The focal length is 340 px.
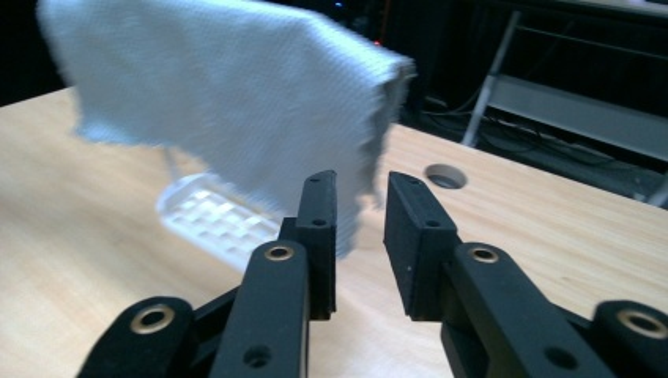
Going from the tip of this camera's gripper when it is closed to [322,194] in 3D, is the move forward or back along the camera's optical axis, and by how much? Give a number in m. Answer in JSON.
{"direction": "back", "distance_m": 0.024}

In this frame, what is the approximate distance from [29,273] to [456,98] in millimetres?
1997

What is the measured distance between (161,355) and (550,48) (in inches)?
75.96

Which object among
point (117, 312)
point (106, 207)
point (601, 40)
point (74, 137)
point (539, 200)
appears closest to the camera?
point (117, 312)

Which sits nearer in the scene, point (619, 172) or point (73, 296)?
point (73, 296)

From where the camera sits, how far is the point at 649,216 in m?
0.368

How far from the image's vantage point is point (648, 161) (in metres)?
1.629

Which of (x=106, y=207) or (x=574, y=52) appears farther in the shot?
(x=574, y=52)

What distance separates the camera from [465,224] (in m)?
0.339

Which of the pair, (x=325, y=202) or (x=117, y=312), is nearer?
(x=325, y=202)

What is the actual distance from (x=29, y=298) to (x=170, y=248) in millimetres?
97

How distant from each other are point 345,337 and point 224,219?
0.146m

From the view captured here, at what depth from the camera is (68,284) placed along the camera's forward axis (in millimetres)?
257

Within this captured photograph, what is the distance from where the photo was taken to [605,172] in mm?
1605

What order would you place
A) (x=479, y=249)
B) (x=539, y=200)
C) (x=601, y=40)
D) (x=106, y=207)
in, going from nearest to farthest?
1. (x=479, y=249)
2. (x=106, y=207)
3. (x=539, y=200)
4. (x=601, y=40)

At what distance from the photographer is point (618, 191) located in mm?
1497

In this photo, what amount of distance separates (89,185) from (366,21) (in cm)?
181.7

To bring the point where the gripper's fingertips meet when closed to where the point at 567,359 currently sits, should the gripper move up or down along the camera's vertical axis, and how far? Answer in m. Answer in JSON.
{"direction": "down", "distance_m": 0.018}

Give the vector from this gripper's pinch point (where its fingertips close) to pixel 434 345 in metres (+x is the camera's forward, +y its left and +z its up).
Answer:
(0.126, -0.062, -0.103)

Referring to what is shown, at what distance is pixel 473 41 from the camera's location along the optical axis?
1749mm

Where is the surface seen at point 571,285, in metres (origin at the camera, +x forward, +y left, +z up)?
(0.288, -0.201, -0.082)

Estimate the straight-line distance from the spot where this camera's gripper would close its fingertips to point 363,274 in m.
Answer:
0.183

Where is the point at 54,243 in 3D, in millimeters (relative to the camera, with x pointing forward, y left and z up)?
(286, 235, -46)

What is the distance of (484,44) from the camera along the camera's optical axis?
5.667 feet

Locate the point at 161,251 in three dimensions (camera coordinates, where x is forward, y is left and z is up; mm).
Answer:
(287, 145, -53)

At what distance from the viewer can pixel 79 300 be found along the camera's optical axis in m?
0.248

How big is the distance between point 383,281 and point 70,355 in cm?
22.0
